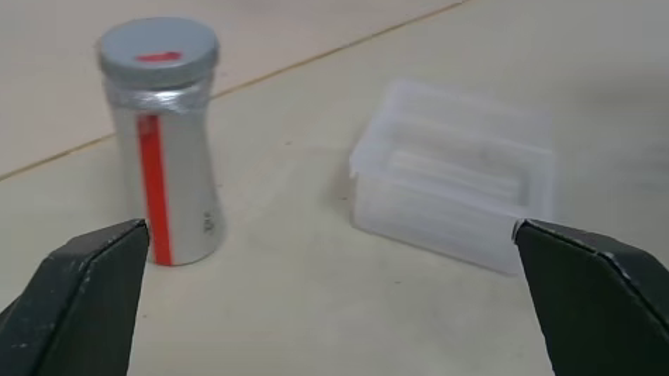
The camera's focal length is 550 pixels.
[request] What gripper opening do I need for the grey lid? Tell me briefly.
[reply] Best guess: 4.8 centimeters.
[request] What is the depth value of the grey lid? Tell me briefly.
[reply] 22.5 centimeters from the camera.
